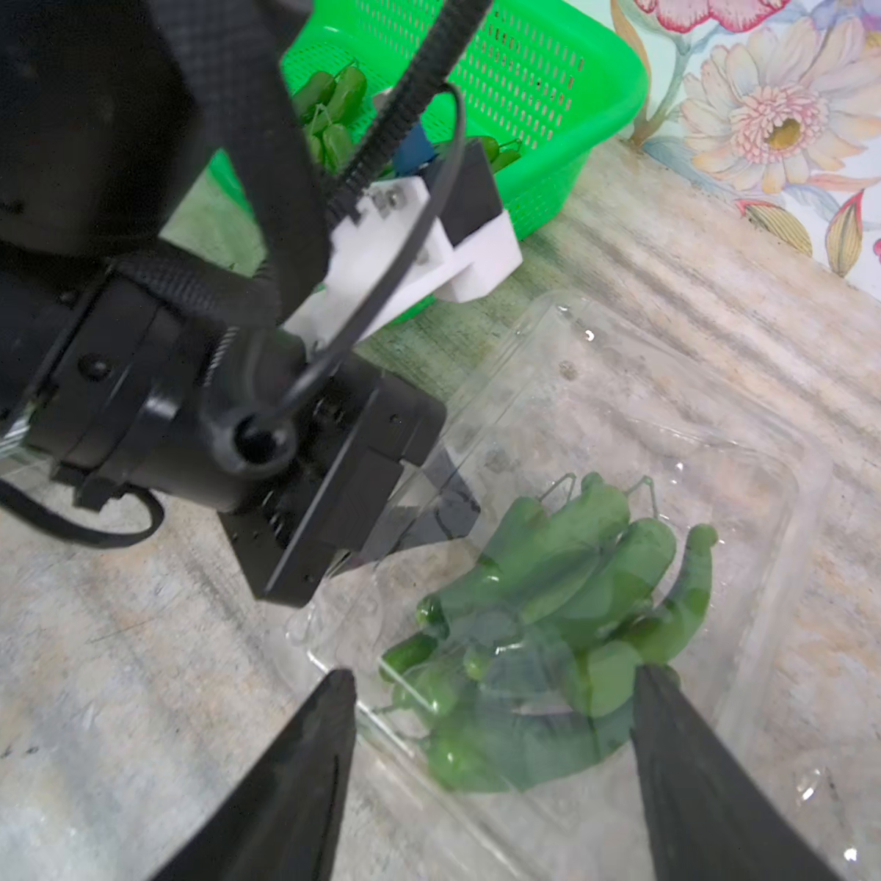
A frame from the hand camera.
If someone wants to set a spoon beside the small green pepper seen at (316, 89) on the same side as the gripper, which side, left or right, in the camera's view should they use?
right
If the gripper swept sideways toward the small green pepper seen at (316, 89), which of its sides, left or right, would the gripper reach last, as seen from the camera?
left
